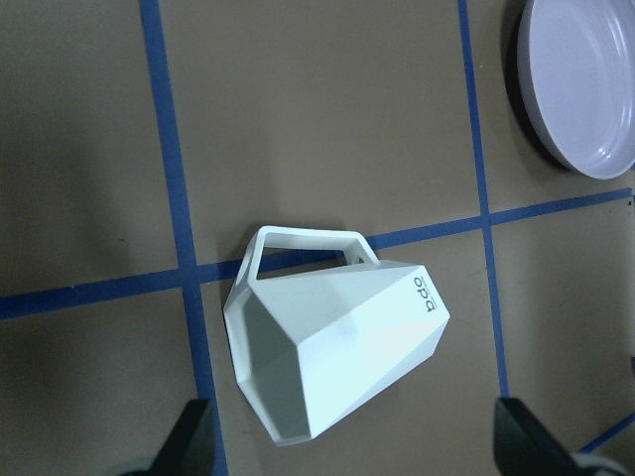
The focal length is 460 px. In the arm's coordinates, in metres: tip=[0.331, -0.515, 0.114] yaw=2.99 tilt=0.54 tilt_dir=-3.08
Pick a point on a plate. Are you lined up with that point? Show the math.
Plate: at (576, 44)
Going straight down, the gripper lands at: (299, 374)
Offset right in the image ~ 0.333 m
Offset up in the image ~ 0.240 m
Image right, in the arm's axes = (cos(yaw), sin(yaw)) = (cos(2.99), sin(2.99)) = (-0.989, 0.151)
Image up, in the arm's axes = (-sin(yaw), cos(yaw)) = (-0.151, -0.989)
Move = offset right * image right + offset up * image up = 0.333 * (-0.989, 0.151) + 0.240 * (-0.151, -0.989) = (-0.366, -0.187) m
Target = tip + move = (0.331, -0.515) + (-0.366, -0.187) = (-0.035, -0.702) m
Length of the move = sqrt((-0.366)**2 + (-0.187)**2) = 0.411 m
Lined up (within 0.02 m)? 0.411 >= 0.02, so no
